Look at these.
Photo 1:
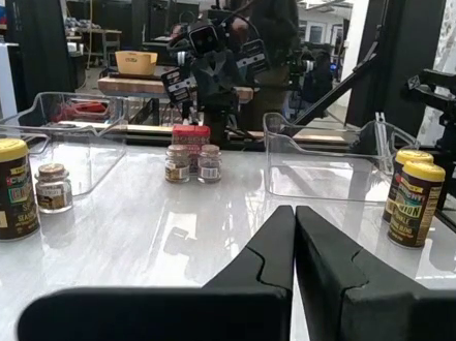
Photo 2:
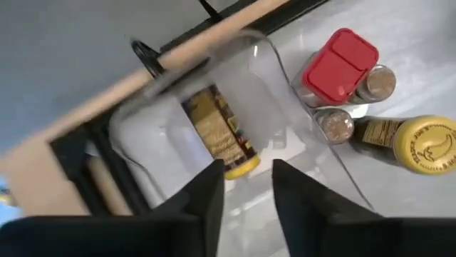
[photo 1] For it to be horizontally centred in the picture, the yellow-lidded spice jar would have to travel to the left.
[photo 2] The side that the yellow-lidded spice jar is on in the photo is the right.
